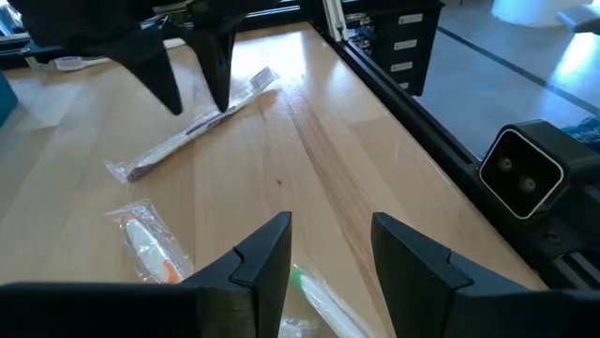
i need the depth for pixel column 520, row 131 -> 6.8 inches
Compute the depth of pixel column 217, row 63 in camera coordinates. -> 8.7 inches
Any idea how far pixel column 520, row 131 is from pixel column 217, row 63? -> 8.0 inches
